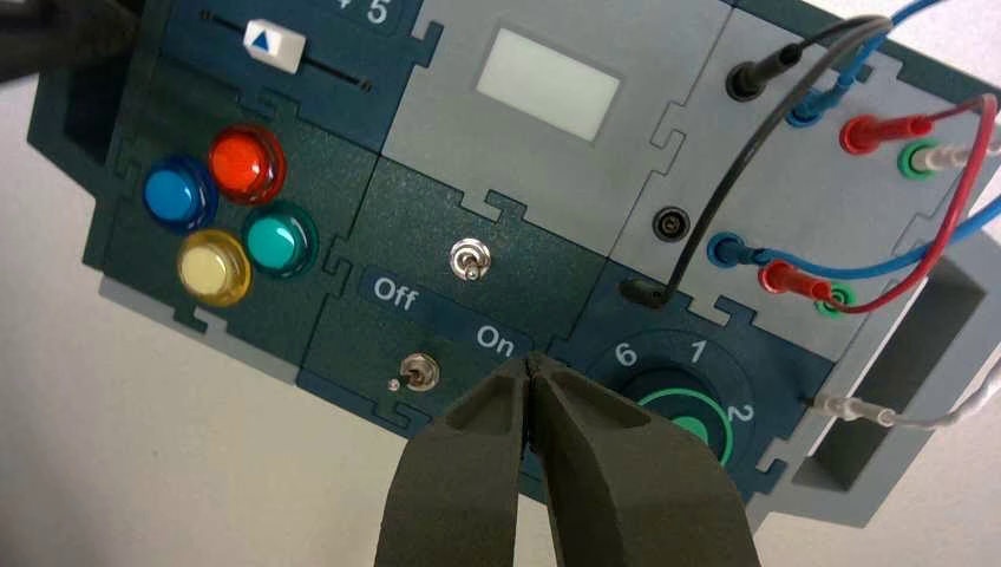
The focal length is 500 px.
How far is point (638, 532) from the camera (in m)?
0.07
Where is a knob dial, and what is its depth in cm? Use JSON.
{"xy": [691, 408], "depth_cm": 18.7}
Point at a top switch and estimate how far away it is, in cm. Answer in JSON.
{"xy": [470, 259], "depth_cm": 20.4}
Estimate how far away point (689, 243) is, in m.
0.19
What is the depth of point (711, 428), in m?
0.19
